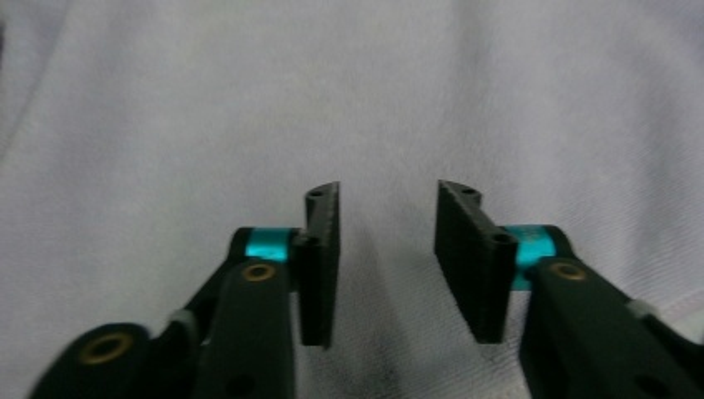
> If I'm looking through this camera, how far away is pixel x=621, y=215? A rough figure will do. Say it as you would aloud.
one hundred forty-seven millimetres
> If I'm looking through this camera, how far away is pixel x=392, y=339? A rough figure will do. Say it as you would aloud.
one hundred thirty-three millimetres
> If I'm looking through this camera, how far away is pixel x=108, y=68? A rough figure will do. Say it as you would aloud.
one hundred eighty-nine millimetres
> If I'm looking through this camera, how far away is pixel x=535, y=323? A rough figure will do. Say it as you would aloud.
seventy millimetres
